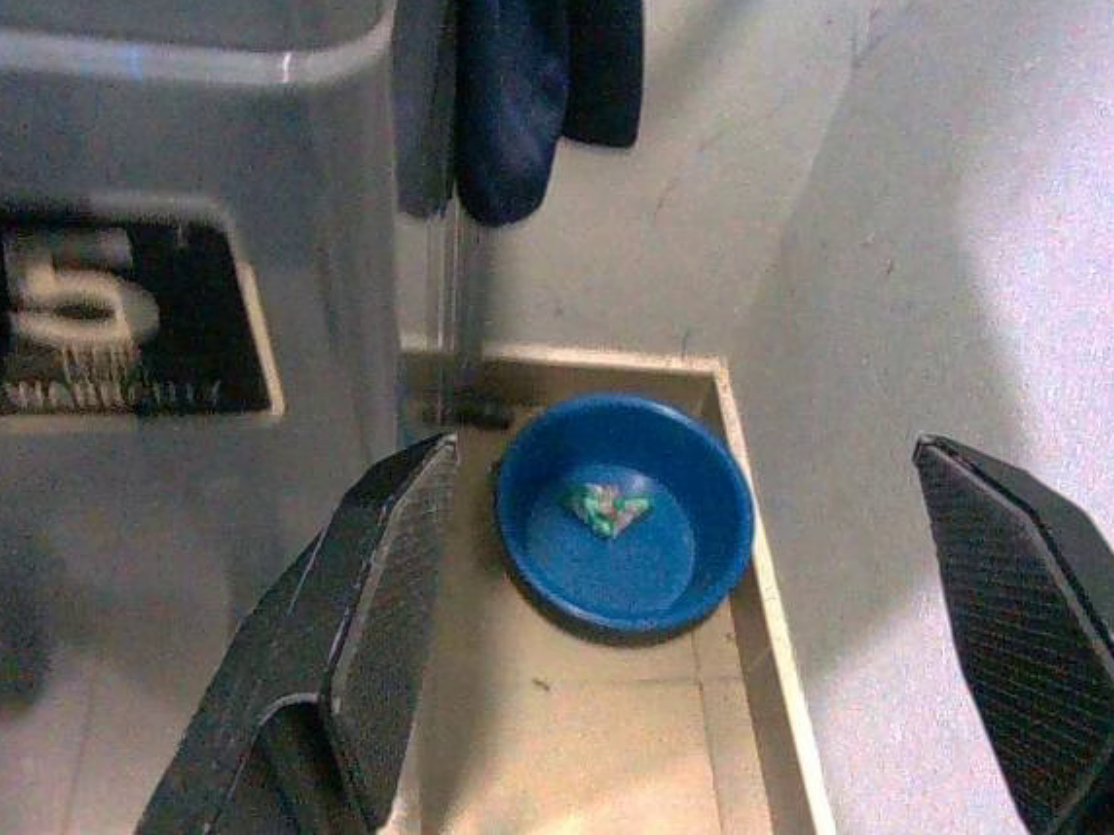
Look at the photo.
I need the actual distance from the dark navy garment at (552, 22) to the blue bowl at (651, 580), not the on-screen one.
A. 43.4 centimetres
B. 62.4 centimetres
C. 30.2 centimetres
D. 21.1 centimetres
B
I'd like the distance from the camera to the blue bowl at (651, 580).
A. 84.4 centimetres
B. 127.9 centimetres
A
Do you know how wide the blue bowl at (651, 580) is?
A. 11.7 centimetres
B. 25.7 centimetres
B
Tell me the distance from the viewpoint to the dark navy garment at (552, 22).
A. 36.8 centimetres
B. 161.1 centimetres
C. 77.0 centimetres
A
